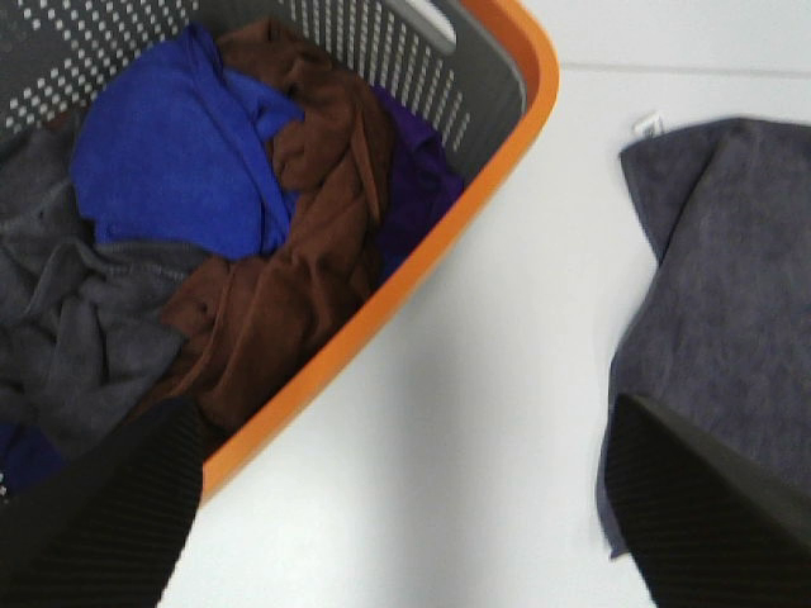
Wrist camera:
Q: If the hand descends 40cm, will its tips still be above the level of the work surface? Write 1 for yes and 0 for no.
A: 0
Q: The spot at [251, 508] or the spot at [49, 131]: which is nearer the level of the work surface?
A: It's the spot at [251, 508].
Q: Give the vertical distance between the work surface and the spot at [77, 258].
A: It's 6.8cm up.
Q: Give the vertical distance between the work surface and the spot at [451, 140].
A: Its height is 6.3cm.
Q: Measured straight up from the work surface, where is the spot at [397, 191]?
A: It's 4.2cm up.
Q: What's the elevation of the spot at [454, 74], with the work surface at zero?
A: It's 12.4cm up.
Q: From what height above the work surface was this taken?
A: The camera is at 44.5cm.
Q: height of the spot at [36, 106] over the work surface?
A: Its height is 7.2cm.
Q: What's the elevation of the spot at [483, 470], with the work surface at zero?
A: Its height is 0.0cm.
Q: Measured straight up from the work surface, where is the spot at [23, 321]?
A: It's 6.6cm up.
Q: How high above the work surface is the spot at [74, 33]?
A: Its height is 10.2cm.
